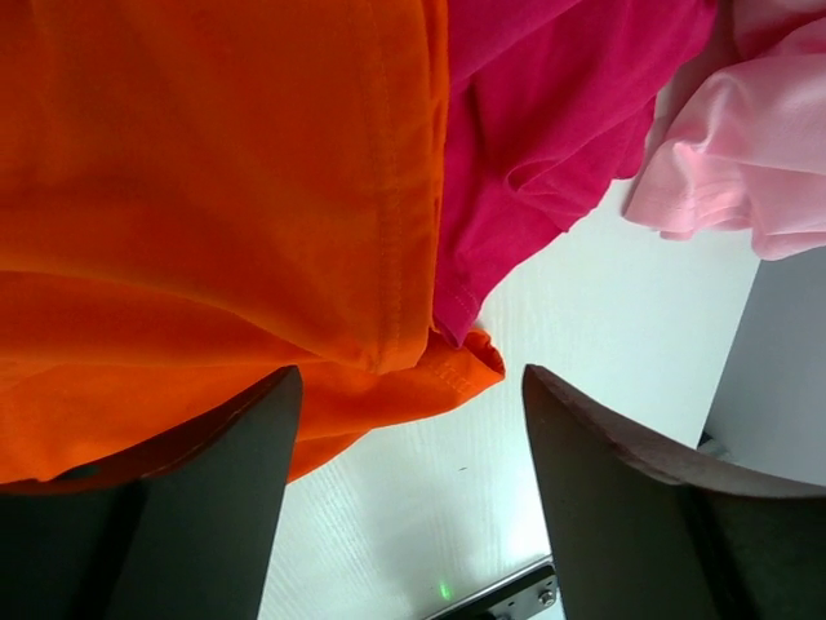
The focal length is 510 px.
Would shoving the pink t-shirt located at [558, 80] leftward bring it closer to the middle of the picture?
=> yes
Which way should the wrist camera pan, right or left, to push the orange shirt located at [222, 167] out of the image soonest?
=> right
